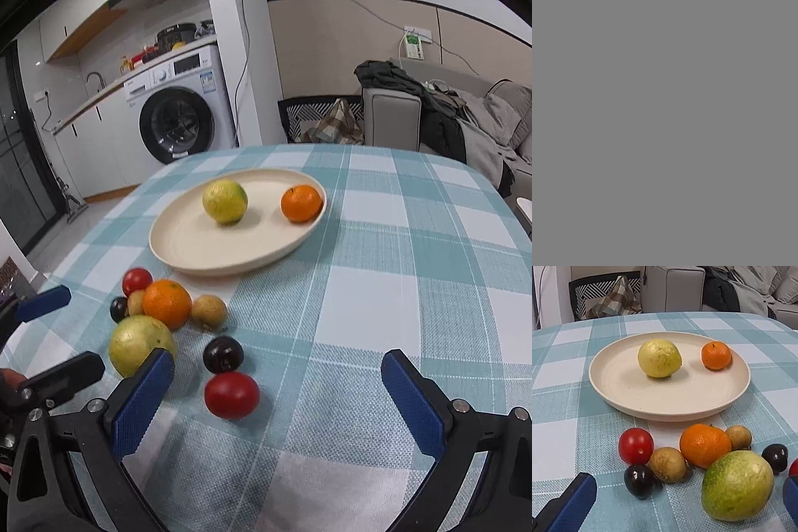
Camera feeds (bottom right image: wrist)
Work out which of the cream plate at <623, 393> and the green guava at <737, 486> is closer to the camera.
The nearer one is the green guava.
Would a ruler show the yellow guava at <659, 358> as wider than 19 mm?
yep
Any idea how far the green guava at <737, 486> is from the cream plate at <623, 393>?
Best guess: 173 mm.
